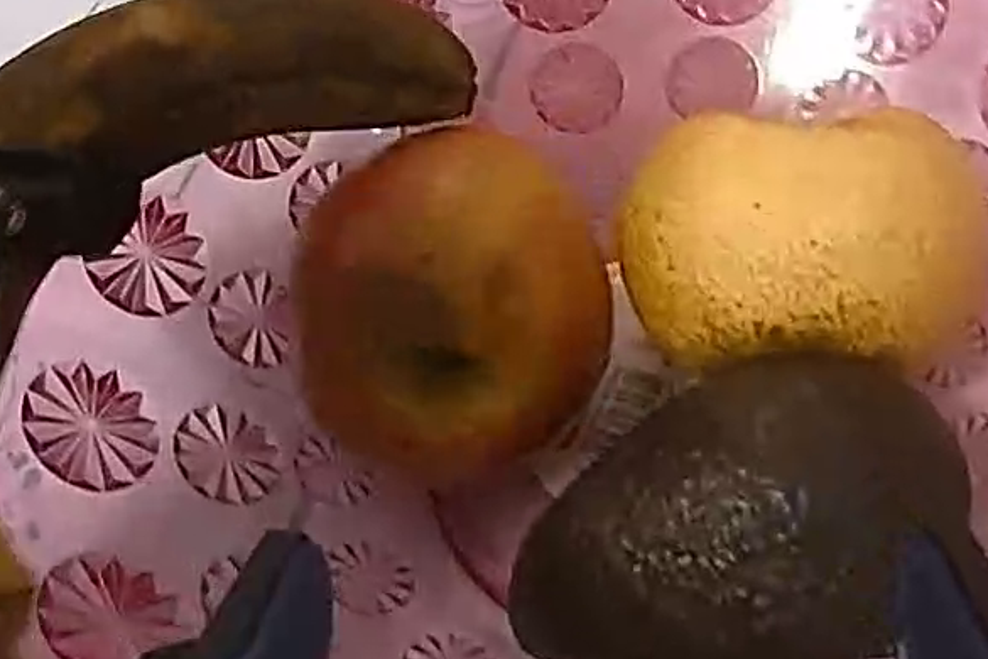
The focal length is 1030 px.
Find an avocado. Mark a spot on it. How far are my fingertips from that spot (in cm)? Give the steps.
Where the fingertips would meet: at (624, 558), depth ≈ 12.9 cm
Avocado: at (720, 548), depth ≈ 15.3 cm
Ahead = object depth - fingertip depth = 15.3 - 12.9 = 2.4 cm
Right of the fingertips ≈ 1.5 cm
Down from the fingertips ≈ 0.5 cm
Straight-line distance = √(ahead² + right² + down²) = √(2.4² + 1.5² + 0.5²) = 2.9 cm
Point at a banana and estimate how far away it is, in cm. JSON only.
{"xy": [149, 83], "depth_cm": 16.3}
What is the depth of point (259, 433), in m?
0.21
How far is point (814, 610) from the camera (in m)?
0.15
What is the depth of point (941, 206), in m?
0.18
